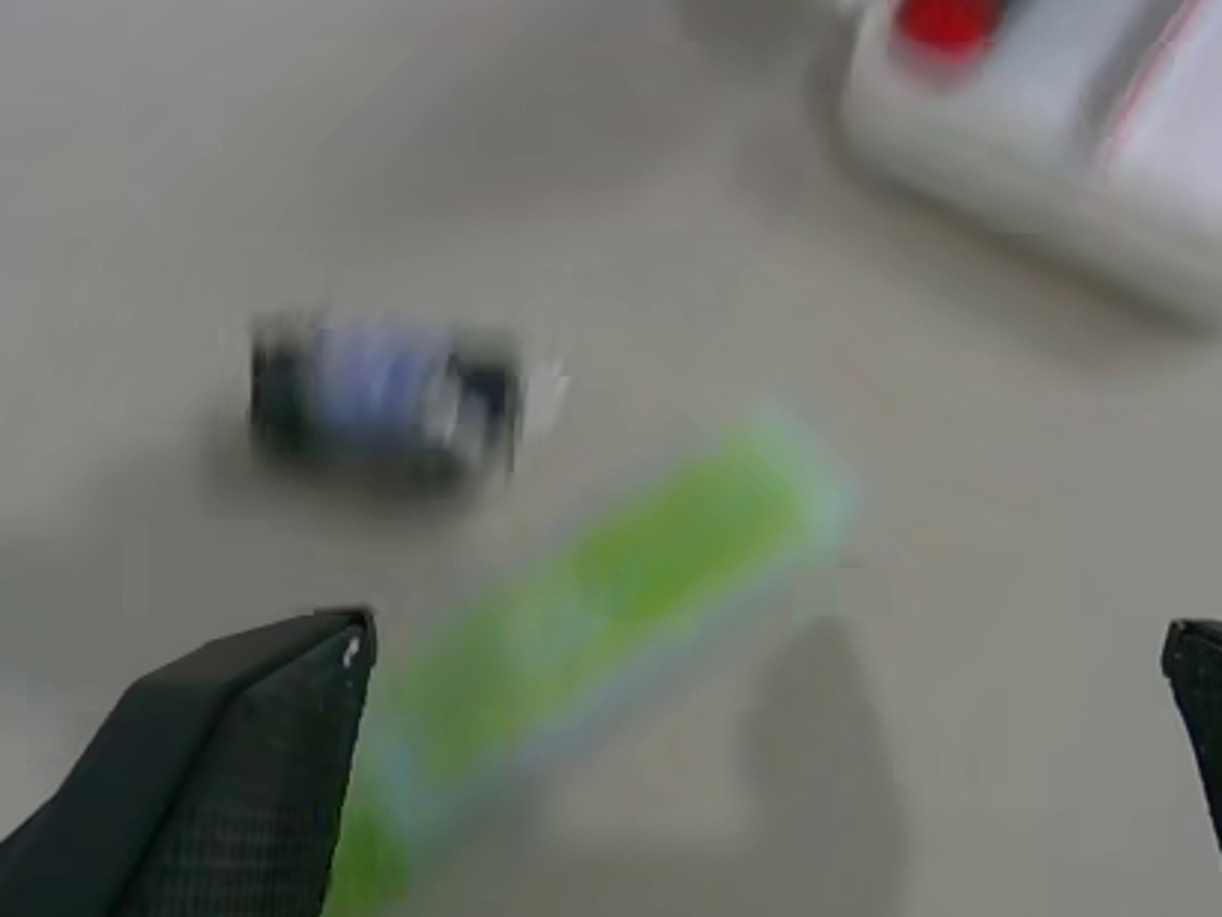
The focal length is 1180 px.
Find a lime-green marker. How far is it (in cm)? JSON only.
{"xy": [581, 628], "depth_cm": 15.5}
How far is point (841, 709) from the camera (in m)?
0.15
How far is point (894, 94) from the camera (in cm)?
19.8
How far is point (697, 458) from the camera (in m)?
0.17
